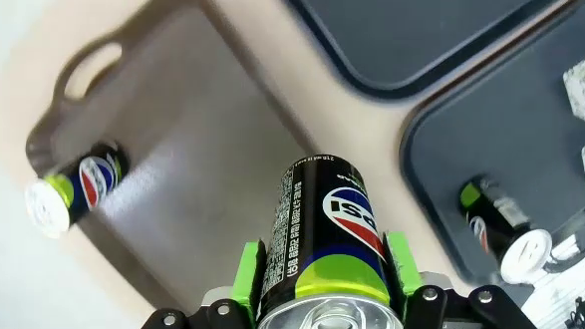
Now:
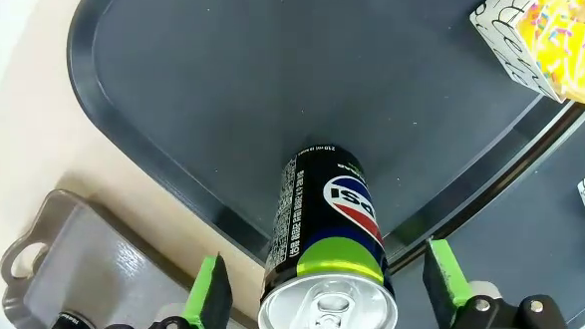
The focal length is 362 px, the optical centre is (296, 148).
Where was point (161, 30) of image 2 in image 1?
out of view
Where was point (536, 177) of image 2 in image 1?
[533, 55]
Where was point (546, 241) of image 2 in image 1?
[541, 119]
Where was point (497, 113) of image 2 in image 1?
out of view
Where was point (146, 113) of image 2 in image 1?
out of view
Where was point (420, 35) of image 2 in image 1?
out of view
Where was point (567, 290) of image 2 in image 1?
[558, 184]
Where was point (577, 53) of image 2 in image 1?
out of view
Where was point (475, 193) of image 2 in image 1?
[491, 53]
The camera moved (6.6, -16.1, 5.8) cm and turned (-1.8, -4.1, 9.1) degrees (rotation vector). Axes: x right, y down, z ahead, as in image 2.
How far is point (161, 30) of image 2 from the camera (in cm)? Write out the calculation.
Match in image 1: out of view, so can't triangulate
Estimated depth: about 19.4 cm
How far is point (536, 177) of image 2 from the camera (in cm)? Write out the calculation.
Match in image 1: (533, 55)
Lens distortion: too large to triangulate
Estimated depth: about 22.2 cm
